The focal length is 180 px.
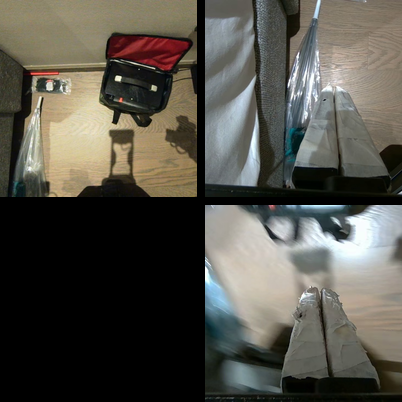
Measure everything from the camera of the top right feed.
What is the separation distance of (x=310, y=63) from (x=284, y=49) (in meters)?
0.14

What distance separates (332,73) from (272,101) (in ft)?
0.99

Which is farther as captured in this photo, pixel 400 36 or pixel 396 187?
pixel 400 36

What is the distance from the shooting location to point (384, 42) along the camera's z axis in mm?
580

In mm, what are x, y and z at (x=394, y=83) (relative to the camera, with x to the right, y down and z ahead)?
(303, -51, 572)

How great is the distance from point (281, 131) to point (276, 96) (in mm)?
105

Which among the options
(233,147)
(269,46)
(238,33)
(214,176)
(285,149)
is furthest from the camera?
(285,149)

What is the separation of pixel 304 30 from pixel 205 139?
1.755 feet

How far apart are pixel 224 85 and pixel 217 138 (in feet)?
0.18

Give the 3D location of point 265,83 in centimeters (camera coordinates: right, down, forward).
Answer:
(-6.5, -2.5, 31.5)

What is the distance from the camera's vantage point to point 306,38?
0.58 metres

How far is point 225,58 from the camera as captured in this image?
0.19 m

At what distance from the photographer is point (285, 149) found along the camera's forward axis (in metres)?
0.52

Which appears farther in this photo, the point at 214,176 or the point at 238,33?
the point at 238,33

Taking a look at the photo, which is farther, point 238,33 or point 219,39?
point 238,33

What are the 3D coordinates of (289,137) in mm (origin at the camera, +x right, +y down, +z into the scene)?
(-40, 112, 516)

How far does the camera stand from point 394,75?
573 millimetres

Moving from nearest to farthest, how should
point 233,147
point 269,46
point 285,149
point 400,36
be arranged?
point 233,147 < point 269,46 < point 285,149 < point 400,36

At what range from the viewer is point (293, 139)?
1.683ft

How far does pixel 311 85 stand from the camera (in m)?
0.57

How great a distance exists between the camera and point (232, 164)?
7.78 inches

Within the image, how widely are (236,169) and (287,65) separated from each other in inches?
17.58

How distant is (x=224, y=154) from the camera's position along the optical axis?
0.18 m
